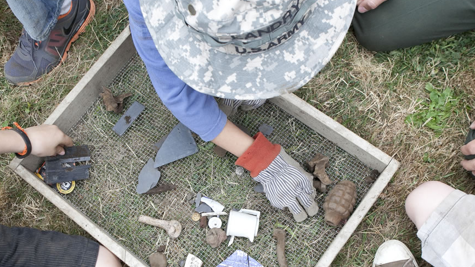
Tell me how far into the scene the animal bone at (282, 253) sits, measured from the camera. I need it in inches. 36.1 in
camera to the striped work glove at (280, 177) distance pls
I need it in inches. 34.8 in
